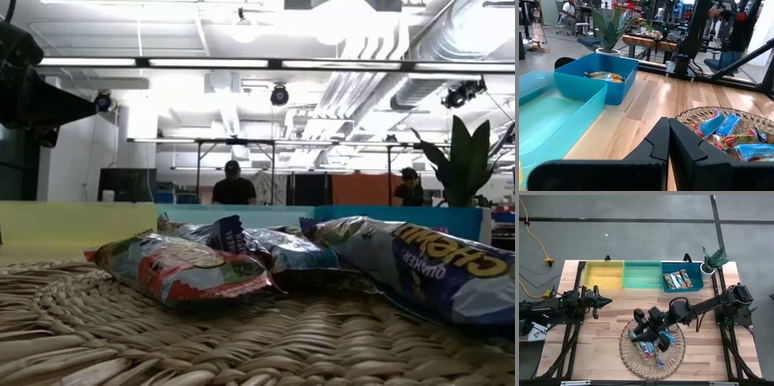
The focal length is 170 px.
depth of the basket at (733, 136) - 35.0 cm.
the point at (527, 9) distance to camera - 355.7 cm.
the point at (614, 87) to the basket at (733, 136) dist - 29.8 cm.
the point at (646, 100) camera distance - 51.9 cm.
distance from camera to the point at (555, 33) - 447.1 cm.
3D distance between the point at (555, 33) and the point at (646, 100) - 484.5 cm.
closer: the point at (614, 87) or the point at (637, 174) - The point at (637, 174).
the point at (655, 36) depth estimate - 171.9 cm.
